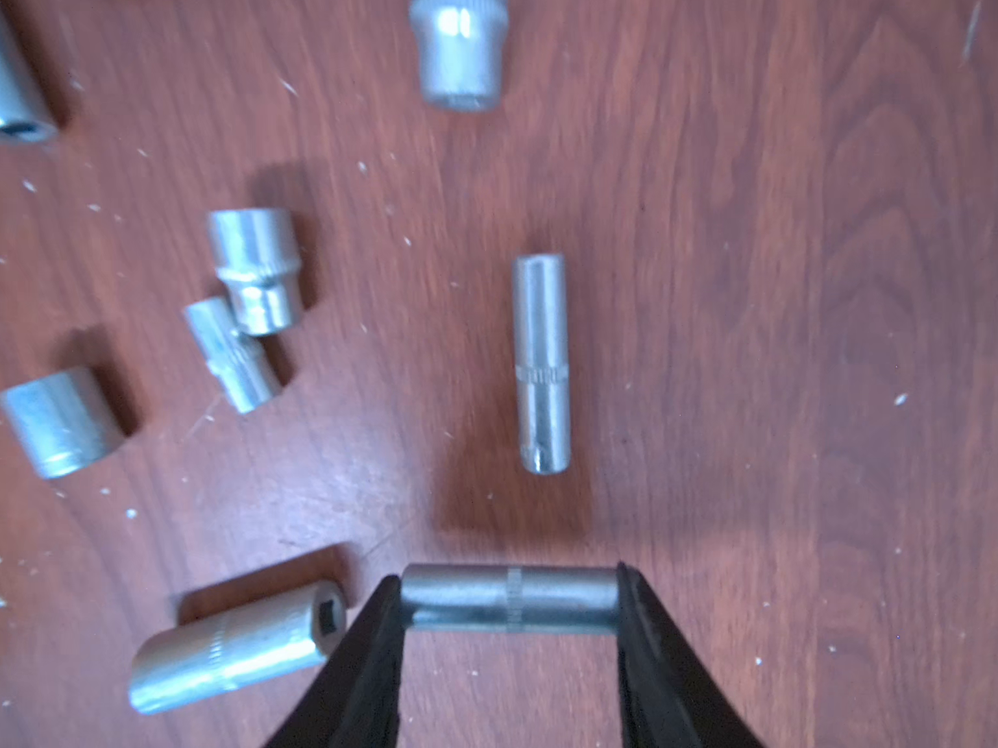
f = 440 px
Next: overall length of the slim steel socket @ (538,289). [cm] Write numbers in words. four centimetres
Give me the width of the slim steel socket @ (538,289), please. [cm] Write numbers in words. one centimetre
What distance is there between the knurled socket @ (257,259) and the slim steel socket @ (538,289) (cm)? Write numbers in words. five centimetres
